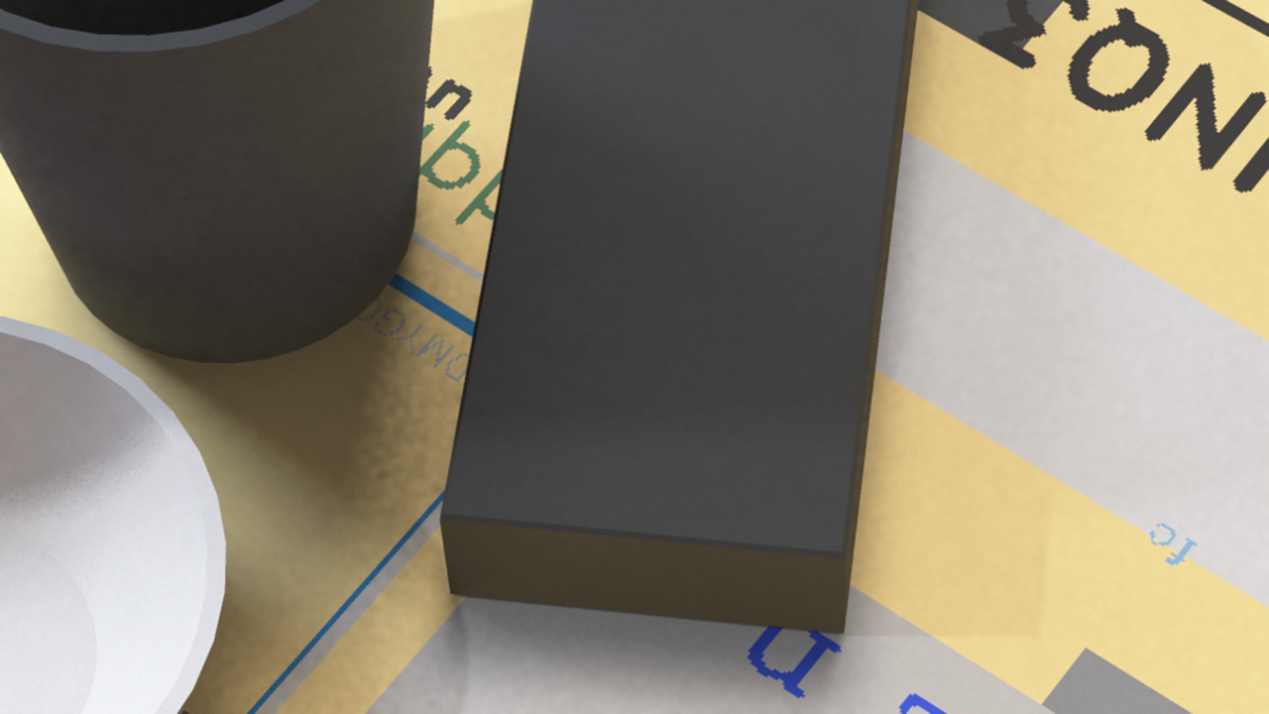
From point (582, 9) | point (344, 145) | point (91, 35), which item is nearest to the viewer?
point (91, 35)

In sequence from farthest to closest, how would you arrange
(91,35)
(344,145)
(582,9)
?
(582,9)
(344,145)
(91,35)

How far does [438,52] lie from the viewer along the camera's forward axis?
74.6 cm

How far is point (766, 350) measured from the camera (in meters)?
0.679

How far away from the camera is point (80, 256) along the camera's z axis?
0.690 m

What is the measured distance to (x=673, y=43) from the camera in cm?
71.3

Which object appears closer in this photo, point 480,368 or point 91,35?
point 91,35

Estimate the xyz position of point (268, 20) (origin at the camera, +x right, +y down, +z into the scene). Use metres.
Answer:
(-0.054, -0.050, 0.615)

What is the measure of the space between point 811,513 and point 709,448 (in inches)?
0.80

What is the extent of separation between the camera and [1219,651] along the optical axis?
676 millimetres

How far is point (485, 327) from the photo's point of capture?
0.683m

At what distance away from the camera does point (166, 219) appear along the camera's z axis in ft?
2.175

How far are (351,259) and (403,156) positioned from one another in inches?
0.82

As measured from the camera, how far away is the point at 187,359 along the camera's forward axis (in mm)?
712

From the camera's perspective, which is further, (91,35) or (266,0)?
(266,0)

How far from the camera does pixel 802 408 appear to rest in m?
0.673

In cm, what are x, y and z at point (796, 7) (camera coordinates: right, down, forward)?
(2.8, -6.0, 71.6)

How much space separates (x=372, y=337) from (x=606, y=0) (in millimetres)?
71

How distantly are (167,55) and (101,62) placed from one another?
0.010 m

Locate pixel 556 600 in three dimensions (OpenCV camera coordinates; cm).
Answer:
(-1.3, 4.0, 68.3)

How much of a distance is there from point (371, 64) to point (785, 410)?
0.292 ft

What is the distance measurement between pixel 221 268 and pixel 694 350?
0.079 metres
